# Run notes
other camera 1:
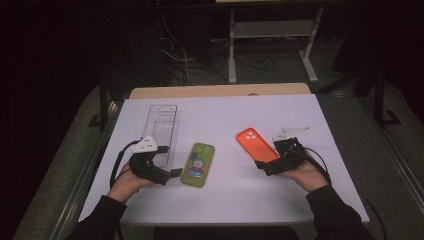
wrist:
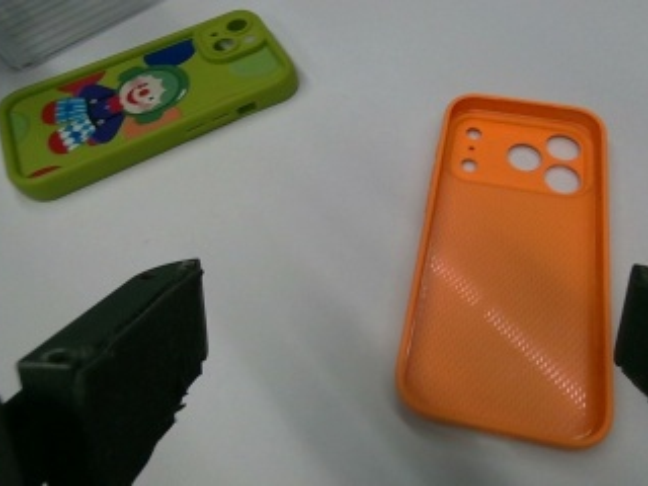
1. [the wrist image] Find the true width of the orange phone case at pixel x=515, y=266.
0.077 meters
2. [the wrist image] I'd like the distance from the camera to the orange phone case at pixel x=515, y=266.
0.185 meters
